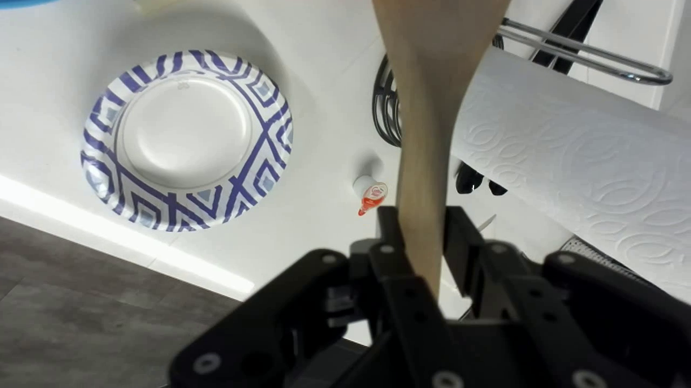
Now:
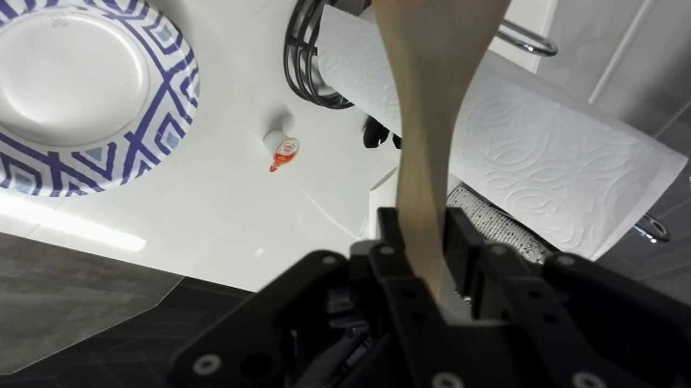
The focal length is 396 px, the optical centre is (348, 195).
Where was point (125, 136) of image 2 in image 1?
[229, 179]
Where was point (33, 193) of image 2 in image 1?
[153, 227]
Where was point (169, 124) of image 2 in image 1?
[266, 168]
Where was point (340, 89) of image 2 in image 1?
hidden
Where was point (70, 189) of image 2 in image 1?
[182, 225]
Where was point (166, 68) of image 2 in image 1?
[265, 119]
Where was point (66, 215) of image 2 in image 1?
[179, 251]
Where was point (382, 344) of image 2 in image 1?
on the gripper
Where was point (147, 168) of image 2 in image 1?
[245, 208]
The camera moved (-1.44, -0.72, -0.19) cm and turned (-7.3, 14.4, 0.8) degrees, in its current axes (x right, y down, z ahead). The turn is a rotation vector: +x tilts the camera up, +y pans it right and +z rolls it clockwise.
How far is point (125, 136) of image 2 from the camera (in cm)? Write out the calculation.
In image 1: (229, 179)
Lens distortion: small
With the camera's turn undone = (229, 179) rotated by (7.3, -14.4, -0.8) degrees = (105, 125)
Parallax in x = 105 - 125 = -20 px
Pixels from centre = 105 - 348 = -243 px
Depth = (focal length * move right - pixels from centre * move ahead) / parallax = (396 * (-1.44) - (-243) * (-0.19)) / (-20) = (-570.24 - 46.17) / (-20) = -616.41 / (-20) = 30.8 cm
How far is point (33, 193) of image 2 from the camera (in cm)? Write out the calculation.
In image 1: (153, 227)
Lens distortion: small
With the camera's turn undone = (153, 227) rotated by (7.3, -14.4, -0.8) degrees = (9, 181)
Parallax in x = 9 - 33 = -24 px
Pixels from centre = 9 - 348 = -339 px
Depth = (focal length * move right - pixels from centre * move ahead) / parallax = (396 * (-1.44) - (-339) * (-0.19)) / (-24) = (-570.24 - 64.41) / (-24) = -634.65 / (-24) = 26.4 cm
